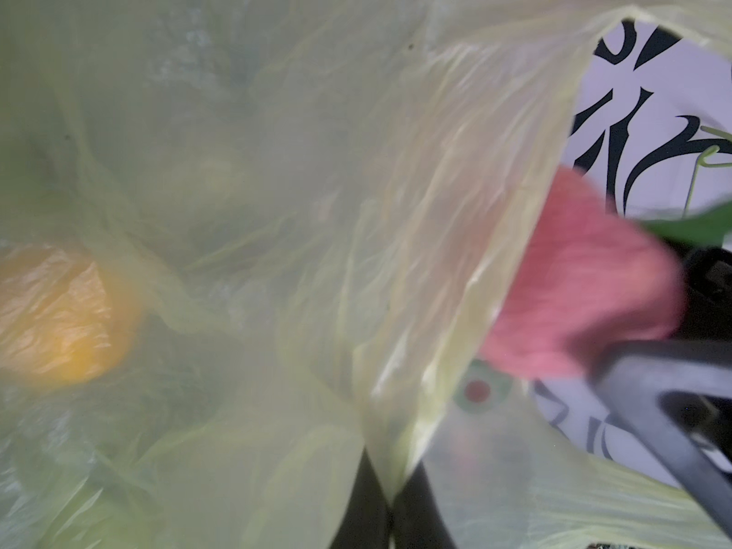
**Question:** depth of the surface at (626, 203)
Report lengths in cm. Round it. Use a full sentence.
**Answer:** Along the camera's viewing axis, the surface at (626, 203) is 54 centimeters out.

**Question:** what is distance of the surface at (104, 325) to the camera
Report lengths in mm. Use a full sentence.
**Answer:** Looking through the camera, the surface at (104, 325) is about 159 millimeters away.

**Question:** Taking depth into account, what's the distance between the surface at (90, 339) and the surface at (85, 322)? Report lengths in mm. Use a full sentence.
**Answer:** The segment joining the surface at (90, 339) and the surface at (85, 322) has a length of 8 millimeters.

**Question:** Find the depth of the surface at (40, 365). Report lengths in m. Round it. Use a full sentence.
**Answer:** From where the picture was taken, the surface at (40, 365) is about 0.15 meters away.

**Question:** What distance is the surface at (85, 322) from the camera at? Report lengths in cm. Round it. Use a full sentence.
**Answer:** From the lens, the surface at (85, 322) is about 15 centimeters away.

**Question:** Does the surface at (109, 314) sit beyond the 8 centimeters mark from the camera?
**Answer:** Yes

